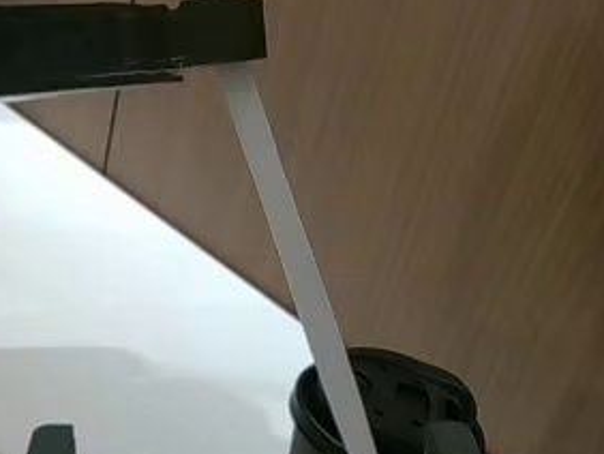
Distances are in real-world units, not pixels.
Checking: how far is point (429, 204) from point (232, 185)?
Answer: ~18.7 centimeters
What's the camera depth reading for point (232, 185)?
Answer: ~68.0 centimeters
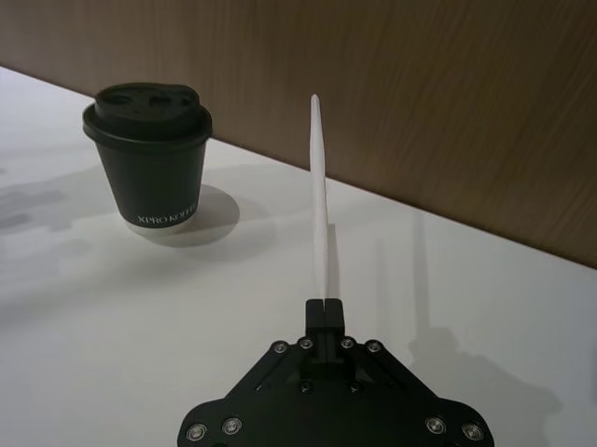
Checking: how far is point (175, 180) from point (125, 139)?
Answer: ~4.7 centimeters
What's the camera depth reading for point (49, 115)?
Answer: ~43.7 centimeters
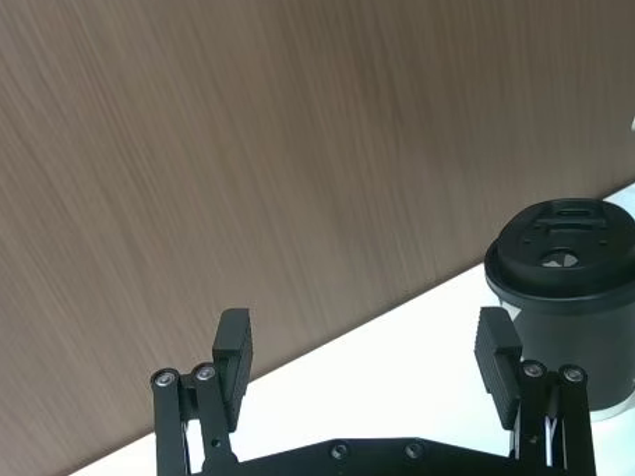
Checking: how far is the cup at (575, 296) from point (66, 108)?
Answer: ~29.4 centimeters
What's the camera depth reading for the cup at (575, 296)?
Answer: ~25.6 centimeters
